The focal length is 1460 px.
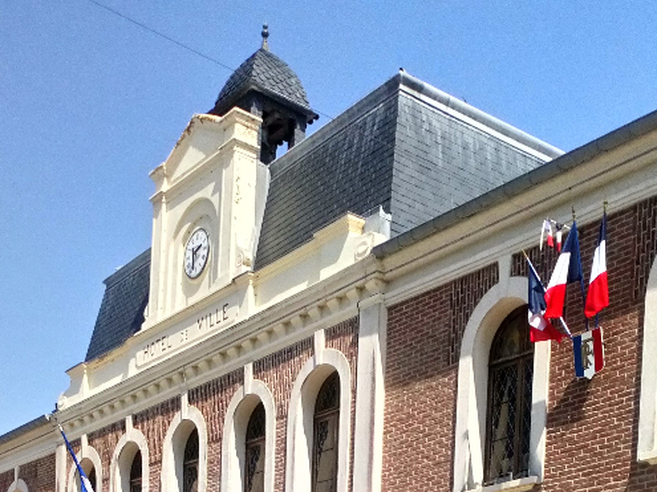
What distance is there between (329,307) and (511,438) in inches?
162

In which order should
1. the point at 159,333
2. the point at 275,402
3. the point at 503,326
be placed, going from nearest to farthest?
the point at 503,326 → the point at 275,402 → the point at 159,333

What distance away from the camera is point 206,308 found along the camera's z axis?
23.4 meters

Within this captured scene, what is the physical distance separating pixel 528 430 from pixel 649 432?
2290 millimetres

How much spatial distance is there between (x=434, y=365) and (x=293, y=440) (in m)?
3.28

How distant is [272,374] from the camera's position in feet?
69.5

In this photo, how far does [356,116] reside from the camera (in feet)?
72.5

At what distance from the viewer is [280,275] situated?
21.6m

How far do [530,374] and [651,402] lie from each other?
2.39m

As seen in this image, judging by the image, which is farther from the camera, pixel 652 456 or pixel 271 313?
pixel 271 313

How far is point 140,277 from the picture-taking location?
27953 mm

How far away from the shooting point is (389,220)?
19601 mm

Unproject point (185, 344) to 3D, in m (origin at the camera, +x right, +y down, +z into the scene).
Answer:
(-2.33, 1.60, 23.72)

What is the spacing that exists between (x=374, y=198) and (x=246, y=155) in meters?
3.88

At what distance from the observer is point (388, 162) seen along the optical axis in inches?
807

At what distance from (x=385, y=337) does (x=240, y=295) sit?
4.15 metres

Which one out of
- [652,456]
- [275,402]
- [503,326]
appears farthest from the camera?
[275,402]

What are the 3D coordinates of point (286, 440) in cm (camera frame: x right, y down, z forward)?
(-60, 277, 2068)

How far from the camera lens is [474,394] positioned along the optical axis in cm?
1715

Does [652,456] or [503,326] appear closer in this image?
[652,456]

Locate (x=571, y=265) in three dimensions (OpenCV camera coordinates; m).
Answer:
(2.56, 0.21, 15.31)

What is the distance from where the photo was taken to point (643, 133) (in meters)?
15.0

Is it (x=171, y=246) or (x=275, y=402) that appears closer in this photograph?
(x=275, y=402)
